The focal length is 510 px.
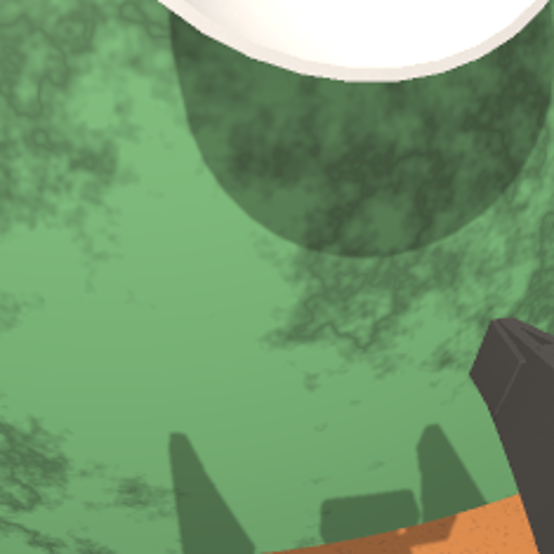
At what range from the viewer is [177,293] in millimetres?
170

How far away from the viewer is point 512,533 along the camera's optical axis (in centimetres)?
44.0

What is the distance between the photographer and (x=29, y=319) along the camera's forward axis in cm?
16.7

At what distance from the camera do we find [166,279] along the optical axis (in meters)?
0.167

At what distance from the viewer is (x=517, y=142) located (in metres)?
0.162

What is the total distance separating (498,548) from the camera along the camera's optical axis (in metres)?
0.429

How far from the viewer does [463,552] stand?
43.1cm

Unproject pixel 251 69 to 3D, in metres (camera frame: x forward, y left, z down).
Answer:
(0.135, 0.007, -0.059)

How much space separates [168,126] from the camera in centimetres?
14.0

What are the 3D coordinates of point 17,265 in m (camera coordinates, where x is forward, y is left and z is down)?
(0.155, 0.087, -0.002)

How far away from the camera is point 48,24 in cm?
11.8
